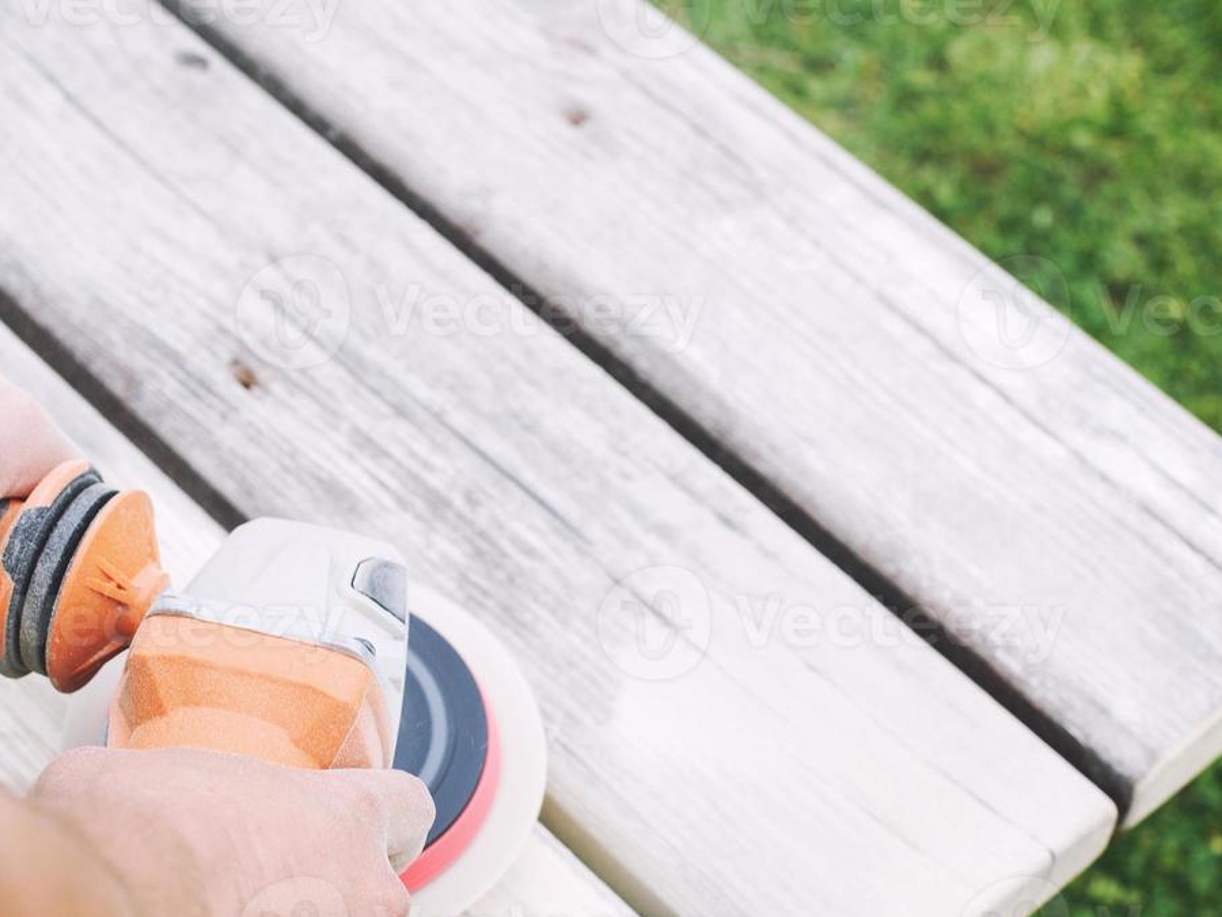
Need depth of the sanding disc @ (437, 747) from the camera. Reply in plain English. It's roughly 73 centimetres from the lens.
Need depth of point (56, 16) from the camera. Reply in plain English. It's roughly 87 centimetres from the lens.
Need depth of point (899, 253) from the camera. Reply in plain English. It's roughly 83 centimetres from the lens.
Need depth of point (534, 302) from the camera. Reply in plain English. It's roughly 83 centimetres from the lens.
